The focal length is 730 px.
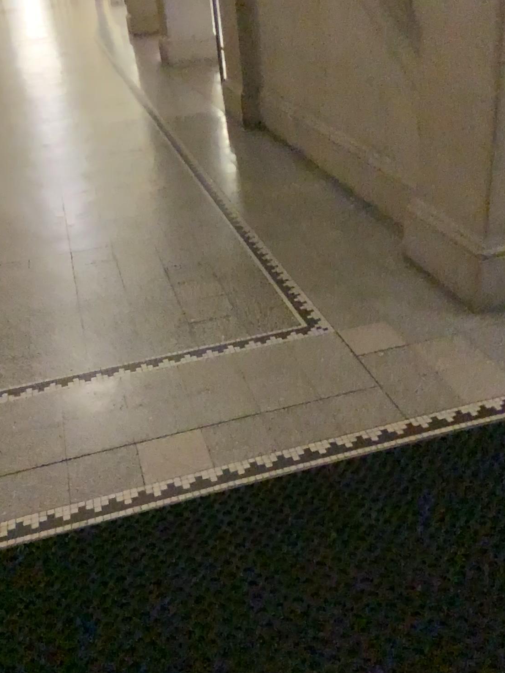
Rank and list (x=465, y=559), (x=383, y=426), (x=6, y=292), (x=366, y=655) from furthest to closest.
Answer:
(x=6, y=292), (x=383, y=426), (x=465, y=559), (x=366, y=655)

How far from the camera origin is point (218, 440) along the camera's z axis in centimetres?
215

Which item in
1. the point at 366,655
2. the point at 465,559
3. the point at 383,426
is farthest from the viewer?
the point at 383,426

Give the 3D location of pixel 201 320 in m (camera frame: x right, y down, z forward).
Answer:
(-0.20, -0.06, 2.84)

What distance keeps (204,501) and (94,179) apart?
3140 millimetres

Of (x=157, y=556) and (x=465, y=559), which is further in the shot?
(x=157, y=556)

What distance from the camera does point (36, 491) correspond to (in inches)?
79.6

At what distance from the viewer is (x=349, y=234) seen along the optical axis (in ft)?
11.4

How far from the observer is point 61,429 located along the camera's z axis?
2.27 metres

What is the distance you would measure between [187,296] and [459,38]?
1.41m

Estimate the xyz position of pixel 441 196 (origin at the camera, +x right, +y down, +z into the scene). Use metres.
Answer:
(0.74, -0.55, 2.83)

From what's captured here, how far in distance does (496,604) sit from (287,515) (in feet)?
1.80

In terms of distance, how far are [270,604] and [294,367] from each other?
0.99m

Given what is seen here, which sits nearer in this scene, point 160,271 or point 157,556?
point 157,556

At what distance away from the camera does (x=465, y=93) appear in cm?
249

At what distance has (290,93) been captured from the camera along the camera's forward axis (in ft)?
15.5

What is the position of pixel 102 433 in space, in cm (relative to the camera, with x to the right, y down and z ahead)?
(-46, 30, 223)

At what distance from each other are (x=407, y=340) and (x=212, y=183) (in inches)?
84.9

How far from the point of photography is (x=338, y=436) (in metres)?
2.11

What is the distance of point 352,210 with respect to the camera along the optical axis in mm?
3757

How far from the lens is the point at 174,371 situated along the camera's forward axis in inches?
98.8

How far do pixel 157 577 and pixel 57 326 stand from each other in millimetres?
1430
